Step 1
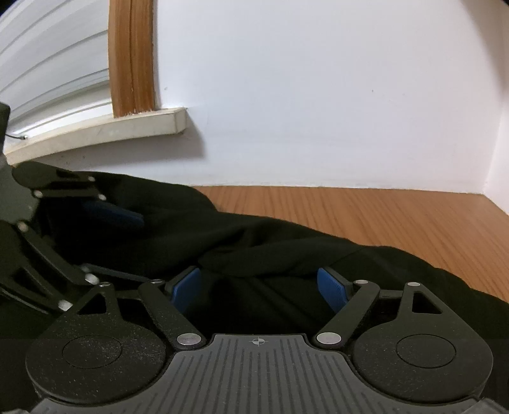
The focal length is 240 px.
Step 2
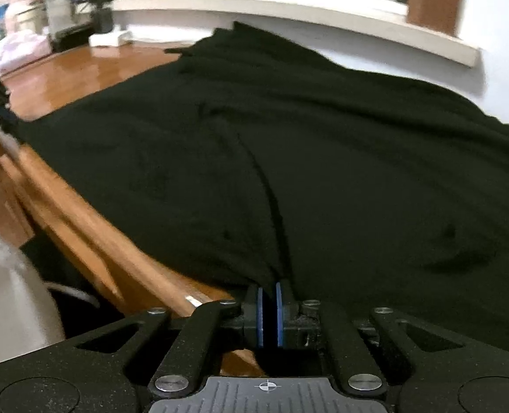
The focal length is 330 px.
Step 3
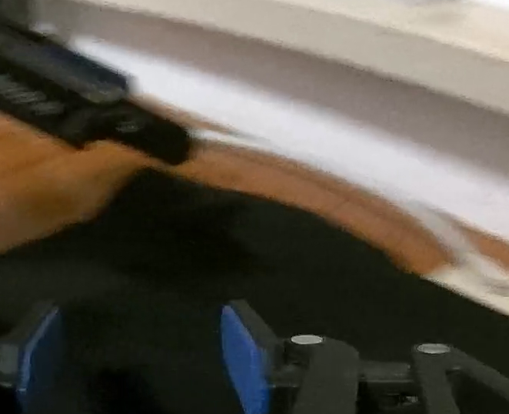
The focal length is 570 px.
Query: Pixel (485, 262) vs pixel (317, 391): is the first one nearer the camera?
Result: No
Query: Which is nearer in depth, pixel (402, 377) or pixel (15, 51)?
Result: Pixel (402, 377)
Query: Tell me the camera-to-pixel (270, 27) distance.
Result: Around 331 mm
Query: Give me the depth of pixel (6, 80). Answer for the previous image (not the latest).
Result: Around 624 mm
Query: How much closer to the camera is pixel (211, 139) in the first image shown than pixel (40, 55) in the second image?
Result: 338 mm
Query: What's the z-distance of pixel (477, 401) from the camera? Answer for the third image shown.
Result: Around 83 mm
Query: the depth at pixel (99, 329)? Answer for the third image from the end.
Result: Around 53 mm
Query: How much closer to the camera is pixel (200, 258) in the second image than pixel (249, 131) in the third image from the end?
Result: 129 mm
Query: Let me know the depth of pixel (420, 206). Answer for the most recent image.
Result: Around 370 mm
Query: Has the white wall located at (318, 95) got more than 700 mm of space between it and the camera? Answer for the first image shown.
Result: No
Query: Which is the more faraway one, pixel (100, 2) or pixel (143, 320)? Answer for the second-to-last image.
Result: Pixel (100, 2)
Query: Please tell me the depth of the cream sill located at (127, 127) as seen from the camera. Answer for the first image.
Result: Around 269 mm
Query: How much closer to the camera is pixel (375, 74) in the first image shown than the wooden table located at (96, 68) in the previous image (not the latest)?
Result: 291 mm
